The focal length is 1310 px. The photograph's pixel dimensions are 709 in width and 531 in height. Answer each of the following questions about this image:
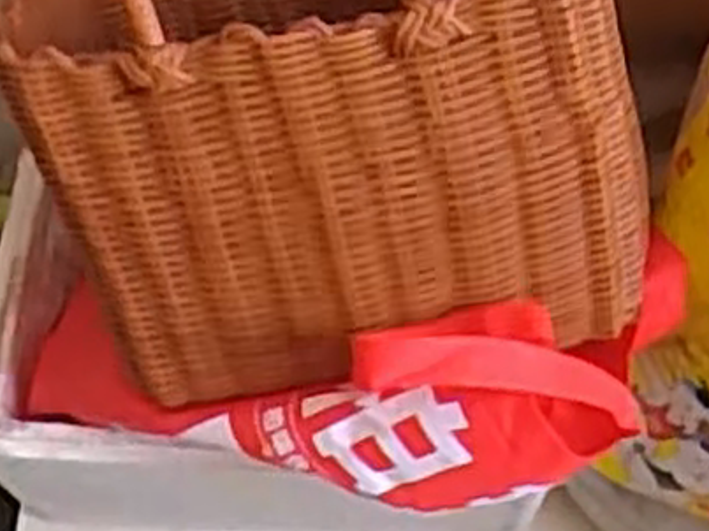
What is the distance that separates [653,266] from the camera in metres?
0.68

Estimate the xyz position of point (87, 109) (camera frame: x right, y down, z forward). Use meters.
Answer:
(-0.118, -0.070, 0.601)

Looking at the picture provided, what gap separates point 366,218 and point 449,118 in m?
0.06

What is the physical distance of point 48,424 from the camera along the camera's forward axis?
77.1cm

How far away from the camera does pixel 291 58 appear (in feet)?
1.84

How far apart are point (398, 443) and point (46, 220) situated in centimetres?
30.8

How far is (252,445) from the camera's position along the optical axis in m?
0.67

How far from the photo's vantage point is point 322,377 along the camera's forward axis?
66.5 centimetres

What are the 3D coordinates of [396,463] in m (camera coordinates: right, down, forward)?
(0.021, 0.095, 0.641)

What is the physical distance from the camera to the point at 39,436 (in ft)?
2.52

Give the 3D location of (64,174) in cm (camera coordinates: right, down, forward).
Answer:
(-13.3, -4.3, 62.8)

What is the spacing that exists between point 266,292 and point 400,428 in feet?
0.30

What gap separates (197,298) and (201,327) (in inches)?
0.74

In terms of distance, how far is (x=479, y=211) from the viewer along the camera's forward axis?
60.2 centimetres

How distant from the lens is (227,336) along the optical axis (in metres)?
0.66

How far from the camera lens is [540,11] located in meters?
0.54

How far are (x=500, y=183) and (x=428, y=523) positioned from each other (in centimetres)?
38.5

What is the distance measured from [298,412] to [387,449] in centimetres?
4.9

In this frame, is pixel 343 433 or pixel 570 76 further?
pixel 343 433

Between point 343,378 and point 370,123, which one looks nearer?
point 370,123
